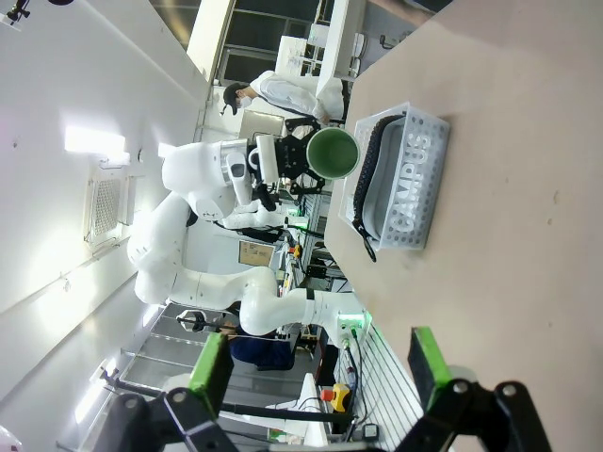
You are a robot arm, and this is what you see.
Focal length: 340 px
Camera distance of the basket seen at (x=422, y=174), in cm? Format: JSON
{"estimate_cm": 45.9}
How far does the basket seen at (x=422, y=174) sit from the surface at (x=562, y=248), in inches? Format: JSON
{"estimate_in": 10.0}
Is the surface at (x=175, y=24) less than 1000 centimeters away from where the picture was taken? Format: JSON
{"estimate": true}
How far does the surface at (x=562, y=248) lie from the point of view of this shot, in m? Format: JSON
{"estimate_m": 0.228}
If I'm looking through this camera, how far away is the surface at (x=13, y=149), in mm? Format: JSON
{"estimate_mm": 1428}
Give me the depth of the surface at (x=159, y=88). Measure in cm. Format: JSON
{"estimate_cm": 354.1}
